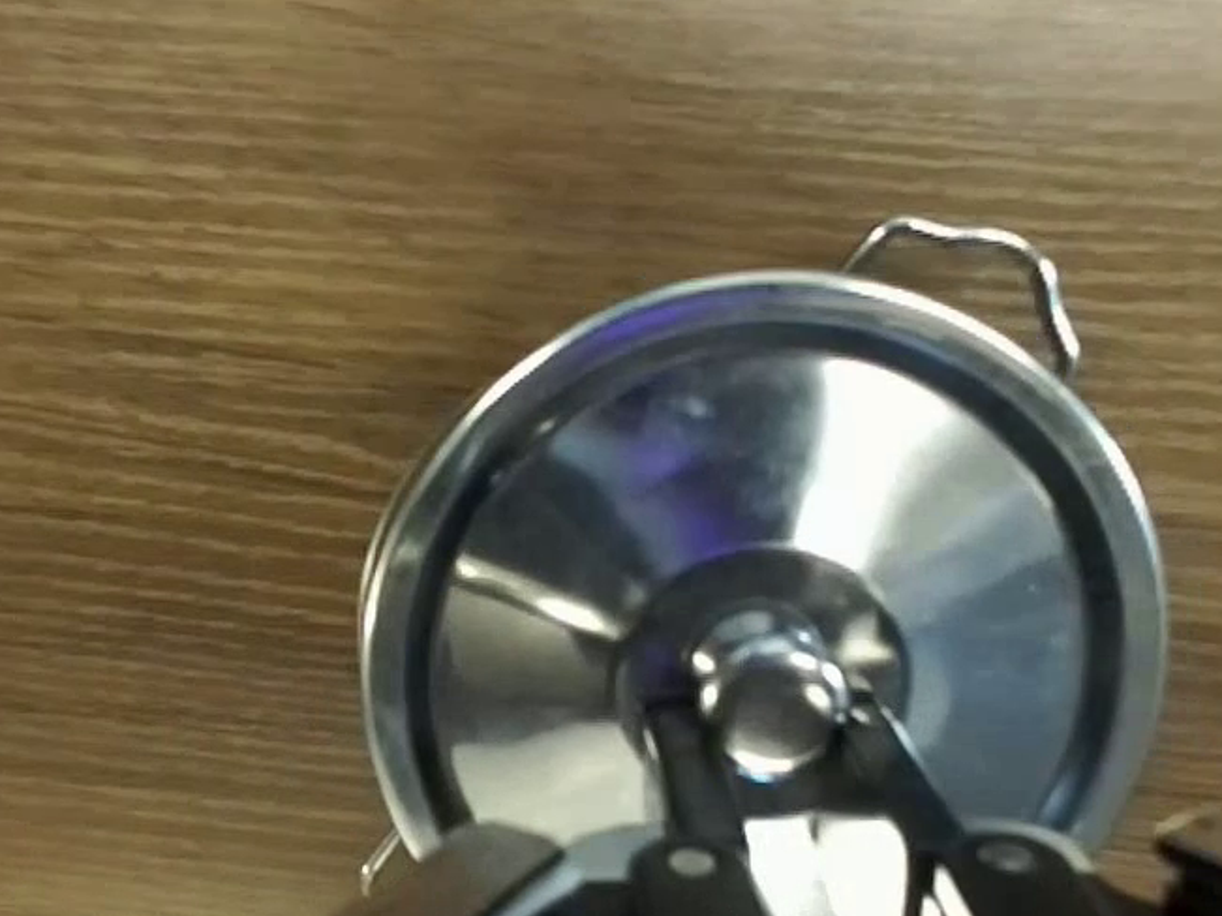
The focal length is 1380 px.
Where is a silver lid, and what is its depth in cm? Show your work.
Pixel: (785, 451)
Endpoints: (367, 565), (1157, 554)
Apparent span = sqrt((1157 - 367)**2 + (565 - 554)**2) = 790 px
Physical span ~ 10.2 cm
Depth = focal length * physical span / apparent span = 1380 * 10.2 / 790 = 17.8 cm
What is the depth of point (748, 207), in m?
0.223
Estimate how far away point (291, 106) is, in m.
0.221
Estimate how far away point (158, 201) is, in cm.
22.7
